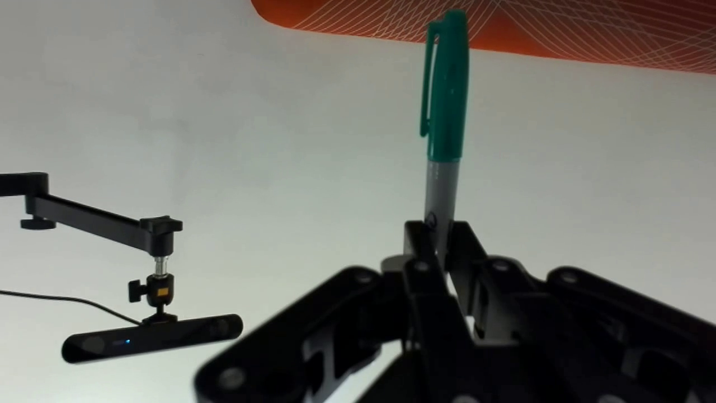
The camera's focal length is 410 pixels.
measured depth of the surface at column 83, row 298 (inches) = 39.7
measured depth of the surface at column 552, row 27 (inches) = 30.2
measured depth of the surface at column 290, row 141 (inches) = 38.0
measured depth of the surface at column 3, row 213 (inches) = 37.3
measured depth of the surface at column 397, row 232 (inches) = 40.6
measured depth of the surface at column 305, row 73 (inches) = 36.6
